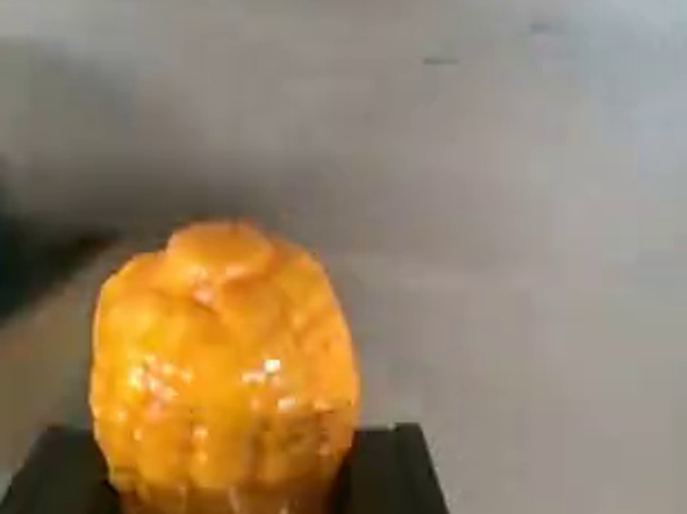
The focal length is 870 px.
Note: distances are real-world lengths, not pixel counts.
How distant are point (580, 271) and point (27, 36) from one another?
0.213m

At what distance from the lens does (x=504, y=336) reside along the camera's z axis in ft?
1.047

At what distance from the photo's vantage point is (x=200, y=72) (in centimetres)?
29.7

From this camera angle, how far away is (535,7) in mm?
277

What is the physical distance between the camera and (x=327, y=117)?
0.298 meters

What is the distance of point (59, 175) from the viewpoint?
1.044 ft

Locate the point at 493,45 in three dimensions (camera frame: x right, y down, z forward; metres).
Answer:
(0.049, -0.069, 0.283)

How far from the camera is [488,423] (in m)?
0.332

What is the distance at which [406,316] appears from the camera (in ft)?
1.053

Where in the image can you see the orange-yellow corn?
(224, 363)

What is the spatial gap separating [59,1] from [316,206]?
117mm

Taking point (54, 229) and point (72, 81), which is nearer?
point (72, 81)

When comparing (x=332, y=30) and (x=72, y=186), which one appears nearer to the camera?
(x=332, y=30)

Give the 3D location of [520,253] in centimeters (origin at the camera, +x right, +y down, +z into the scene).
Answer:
(6.1, -0.2, 30.7)

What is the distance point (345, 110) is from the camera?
0.296 m

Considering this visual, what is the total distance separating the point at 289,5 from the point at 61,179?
0.358ft

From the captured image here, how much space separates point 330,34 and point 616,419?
173mm

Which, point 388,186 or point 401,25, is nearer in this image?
point 401,25
